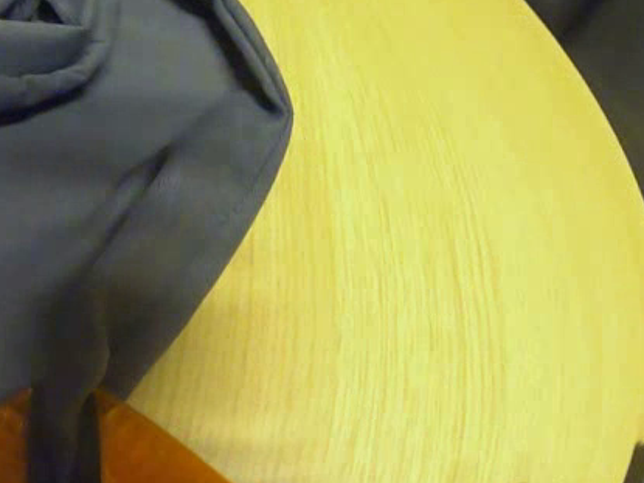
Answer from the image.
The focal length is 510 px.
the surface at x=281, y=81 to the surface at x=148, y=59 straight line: 2.7 in
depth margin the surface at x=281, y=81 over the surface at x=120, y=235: 2.4 in
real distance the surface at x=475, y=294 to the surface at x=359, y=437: 3.7 in
